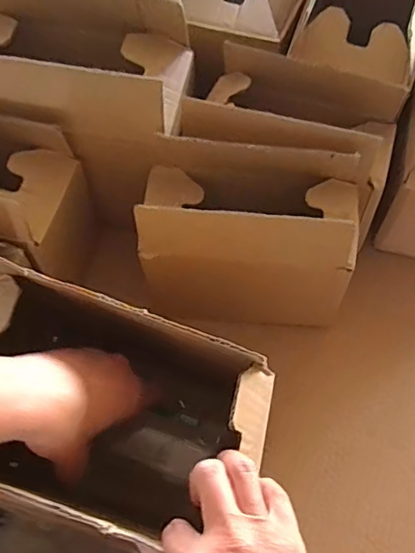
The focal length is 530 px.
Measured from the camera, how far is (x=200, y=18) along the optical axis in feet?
1.918

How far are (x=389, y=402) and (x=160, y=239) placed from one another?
0.301 m

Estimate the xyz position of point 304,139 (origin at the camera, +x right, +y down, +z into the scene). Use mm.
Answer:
(93, -130, 502)

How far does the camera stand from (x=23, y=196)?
1.669ft

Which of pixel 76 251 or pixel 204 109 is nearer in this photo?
pixel 204 109

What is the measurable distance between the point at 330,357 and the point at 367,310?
0.072 metres

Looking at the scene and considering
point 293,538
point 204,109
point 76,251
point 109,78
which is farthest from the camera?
point 76,251

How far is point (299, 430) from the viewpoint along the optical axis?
544 millimetres

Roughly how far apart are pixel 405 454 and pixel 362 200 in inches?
10.49

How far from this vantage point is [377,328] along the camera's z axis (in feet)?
1.913

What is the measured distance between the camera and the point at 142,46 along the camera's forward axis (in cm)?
53.7

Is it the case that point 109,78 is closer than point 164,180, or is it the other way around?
point 109,78

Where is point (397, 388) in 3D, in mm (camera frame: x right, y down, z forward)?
(209, 123, 555)

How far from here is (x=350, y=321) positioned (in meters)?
0.589

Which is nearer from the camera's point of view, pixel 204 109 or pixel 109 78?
pixel 109 78

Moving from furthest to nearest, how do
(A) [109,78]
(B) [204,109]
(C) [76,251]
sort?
(C) [76,251] > (B) [204,109] > (A) [109,78]

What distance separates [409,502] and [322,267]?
25.0 cm

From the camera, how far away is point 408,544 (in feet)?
1.554

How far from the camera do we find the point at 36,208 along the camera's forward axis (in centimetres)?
50.8

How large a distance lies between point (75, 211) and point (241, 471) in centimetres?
36.0

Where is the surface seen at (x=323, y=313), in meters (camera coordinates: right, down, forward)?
(0.125, 0.040, 0.553)

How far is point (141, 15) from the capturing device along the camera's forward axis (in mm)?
528

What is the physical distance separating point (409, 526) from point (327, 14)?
0.522 metres
